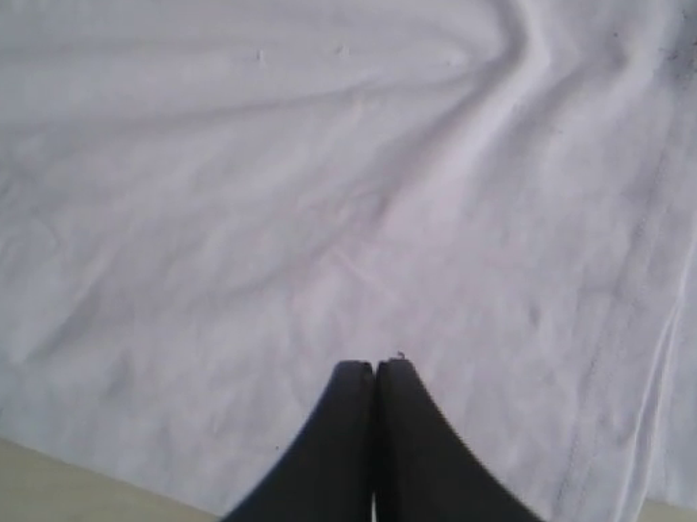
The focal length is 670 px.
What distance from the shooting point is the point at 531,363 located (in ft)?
0.86

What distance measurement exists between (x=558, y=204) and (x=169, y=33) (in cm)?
18.7

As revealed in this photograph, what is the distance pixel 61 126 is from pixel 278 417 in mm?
163

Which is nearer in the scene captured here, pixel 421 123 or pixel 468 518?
pixel 468 518

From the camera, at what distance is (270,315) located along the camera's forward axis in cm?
28.0

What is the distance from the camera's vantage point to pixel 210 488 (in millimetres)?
278

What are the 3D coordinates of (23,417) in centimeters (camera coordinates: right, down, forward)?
(-13.8, 6.6, 29.4)

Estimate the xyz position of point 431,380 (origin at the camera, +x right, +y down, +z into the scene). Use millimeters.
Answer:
(33, 48, 268)

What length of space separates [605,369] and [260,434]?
139 millimetres

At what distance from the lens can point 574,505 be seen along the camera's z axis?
0.837ft

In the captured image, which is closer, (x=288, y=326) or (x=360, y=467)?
(x=360, y=467)

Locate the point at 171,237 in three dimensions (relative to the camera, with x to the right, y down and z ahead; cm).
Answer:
(-7.7, -1.0, 29.2)

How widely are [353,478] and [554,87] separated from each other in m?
0.23

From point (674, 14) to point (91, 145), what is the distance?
256mm

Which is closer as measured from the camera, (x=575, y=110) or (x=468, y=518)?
(x=468, y=518)

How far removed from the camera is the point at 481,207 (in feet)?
0.89

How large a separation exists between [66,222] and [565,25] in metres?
0.23

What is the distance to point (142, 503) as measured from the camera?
0.28 m

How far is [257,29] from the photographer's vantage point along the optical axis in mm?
294

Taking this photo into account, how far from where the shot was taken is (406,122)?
0.918ft

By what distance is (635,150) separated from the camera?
0.867 feet
